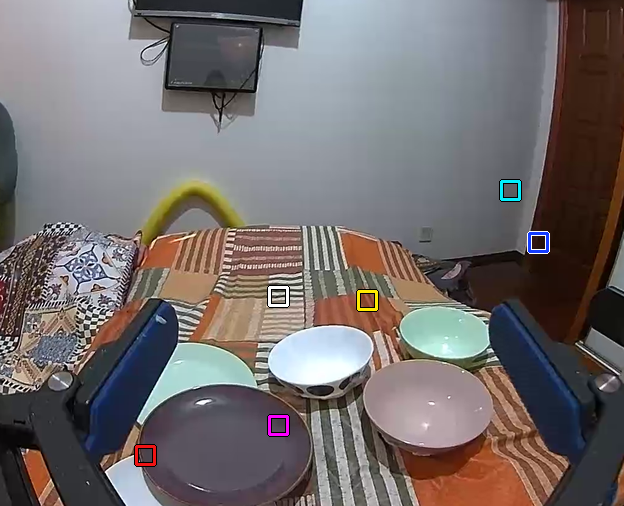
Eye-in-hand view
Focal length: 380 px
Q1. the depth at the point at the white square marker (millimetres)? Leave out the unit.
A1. 787

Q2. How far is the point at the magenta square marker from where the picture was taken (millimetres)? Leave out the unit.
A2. 415

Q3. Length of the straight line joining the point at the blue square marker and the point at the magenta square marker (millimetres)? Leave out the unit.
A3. 2362

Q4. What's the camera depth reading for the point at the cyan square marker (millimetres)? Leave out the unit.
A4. 2199

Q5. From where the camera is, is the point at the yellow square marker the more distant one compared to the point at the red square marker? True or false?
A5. true

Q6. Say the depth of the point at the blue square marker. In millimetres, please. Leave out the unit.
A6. 2182

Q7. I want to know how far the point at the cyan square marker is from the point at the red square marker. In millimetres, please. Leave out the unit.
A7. 2461

